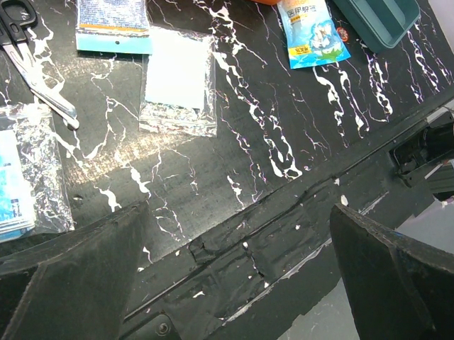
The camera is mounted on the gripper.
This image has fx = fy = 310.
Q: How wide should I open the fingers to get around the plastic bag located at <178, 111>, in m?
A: Approx. 0.085 meters.
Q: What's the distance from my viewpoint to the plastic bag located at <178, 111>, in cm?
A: Approx. 35.4 centimeters.
